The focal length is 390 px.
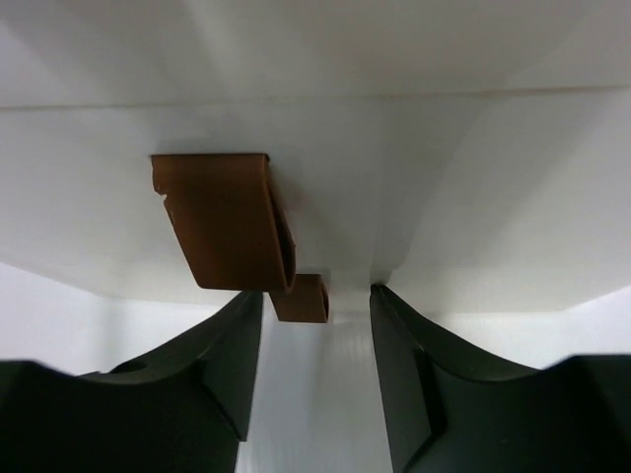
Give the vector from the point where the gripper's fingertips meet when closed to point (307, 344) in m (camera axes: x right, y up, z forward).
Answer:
(-0.005, -0.027, 0.034)

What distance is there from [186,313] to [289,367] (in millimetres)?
59

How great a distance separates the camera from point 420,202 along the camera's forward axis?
3.27 inches

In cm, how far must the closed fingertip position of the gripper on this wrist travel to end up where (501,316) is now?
9.2

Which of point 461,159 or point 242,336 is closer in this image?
point 461,159

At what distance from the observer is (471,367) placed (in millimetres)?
74

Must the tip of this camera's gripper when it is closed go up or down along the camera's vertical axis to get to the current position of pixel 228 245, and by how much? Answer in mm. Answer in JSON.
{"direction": "up", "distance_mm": 21}

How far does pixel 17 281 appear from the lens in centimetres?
21.0

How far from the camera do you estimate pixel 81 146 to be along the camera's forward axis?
0.07 meters

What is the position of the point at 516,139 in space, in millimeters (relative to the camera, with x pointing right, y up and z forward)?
(32, 17, 63)

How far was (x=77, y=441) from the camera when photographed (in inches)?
1.66

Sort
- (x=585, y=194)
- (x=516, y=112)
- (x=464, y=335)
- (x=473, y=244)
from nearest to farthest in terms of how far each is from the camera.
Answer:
(x=516, y=112) < (x=585, y=194) < (x=473, y=244) < (x=464, y=335)

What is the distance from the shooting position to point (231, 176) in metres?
0.07

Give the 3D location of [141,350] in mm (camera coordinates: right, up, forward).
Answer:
(-89, -54, 190)

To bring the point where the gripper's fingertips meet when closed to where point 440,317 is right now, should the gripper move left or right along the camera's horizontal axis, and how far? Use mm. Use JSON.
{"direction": "right", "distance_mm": 58}

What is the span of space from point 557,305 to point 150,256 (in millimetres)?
166

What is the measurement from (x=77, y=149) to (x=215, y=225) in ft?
0.09

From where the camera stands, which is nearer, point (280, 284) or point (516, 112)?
point (516, 112)

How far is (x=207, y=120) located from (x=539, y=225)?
0.08 m

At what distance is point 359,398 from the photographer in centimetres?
17.2

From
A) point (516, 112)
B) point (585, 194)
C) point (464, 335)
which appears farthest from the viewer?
point (464, 335)

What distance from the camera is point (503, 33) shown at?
0.147 ft

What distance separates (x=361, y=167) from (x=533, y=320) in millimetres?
148

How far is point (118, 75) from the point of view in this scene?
0.175 ft

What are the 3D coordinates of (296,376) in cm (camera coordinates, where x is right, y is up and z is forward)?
(-1.2, -6.2, 17.8)

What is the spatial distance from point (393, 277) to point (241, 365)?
5.8cm

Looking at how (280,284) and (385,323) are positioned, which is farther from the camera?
(385,323)
